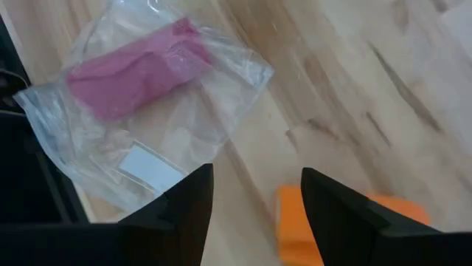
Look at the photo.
**How far across, left or right, is the orange block seen at (293, 222) from the jaws?
(A) left: 0.03 m (B) right: 0.03 m**
B

**The pink roll seen at (140, 67) — how much sideways and how much up or down to line up?
(A) left: 0.10 m; up: 0.04 m (B) left: 0.10 m; down: 0.04 m (C) right: 0.10 m; up: 0.04 m (D) right: 0.10 m; down: 0.04 m**
A

**Which vertical adjustment, up or down in the camera picture, aims the jaws straight at the orange block seen at (293, 222)?
(A) up (B) down**
B

